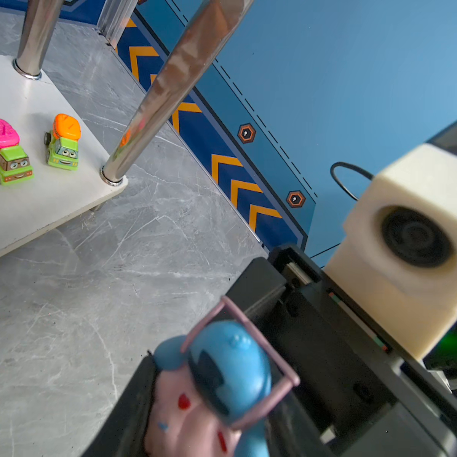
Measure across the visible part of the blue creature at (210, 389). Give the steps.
Real size: about 3.3 cm
Edges: (155, 389), (271, 389)
Size in pixels = 271 - 155 = 116 px
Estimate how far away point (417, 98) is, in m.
0.472
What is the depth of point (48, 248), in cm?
30.6
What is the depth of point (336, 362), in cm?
11.3
